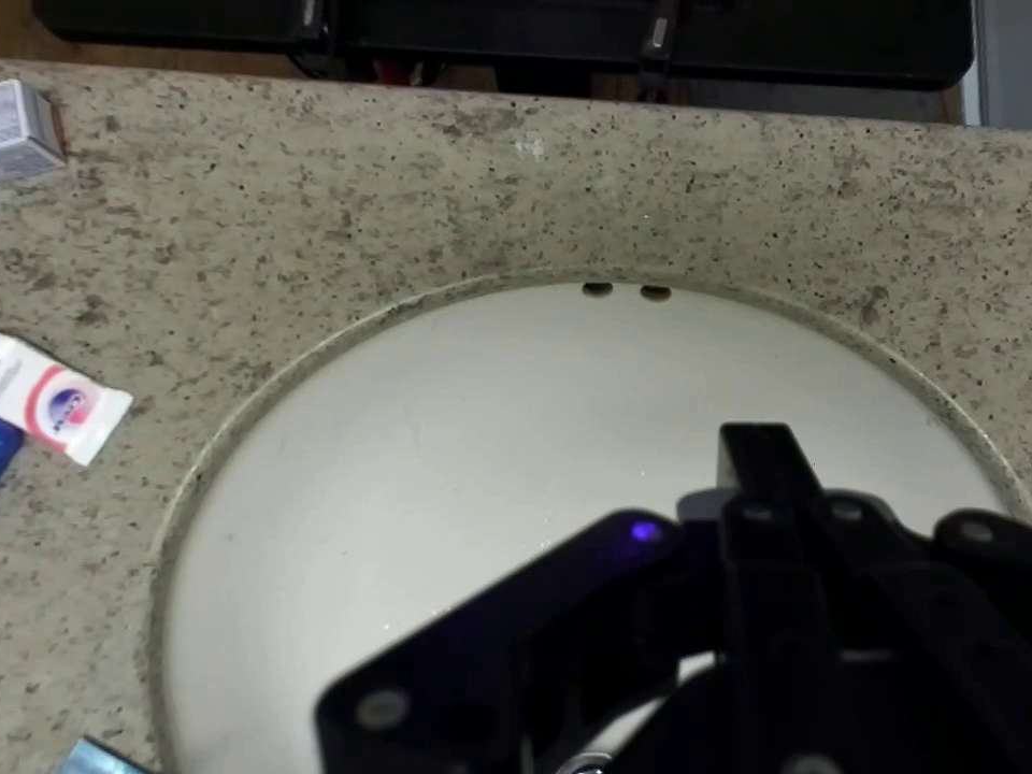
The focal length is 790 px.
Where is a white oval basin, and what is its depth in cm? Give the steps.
Pixel: (431, 463)
Edges: (152, 610), (888, 350)
Span in the image = sqrt((888 - 152)^2 + (610 - 350)^2) = 781 px
True span ≈ 37.4 cm
Distance from the camera = focal length * true span / span in the image = 790 * 37.4 / 781 = 37.8 cm
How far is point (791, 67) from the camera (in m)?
0.49
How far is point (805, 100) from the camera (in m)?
0.53
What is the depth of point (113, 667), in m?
0.35
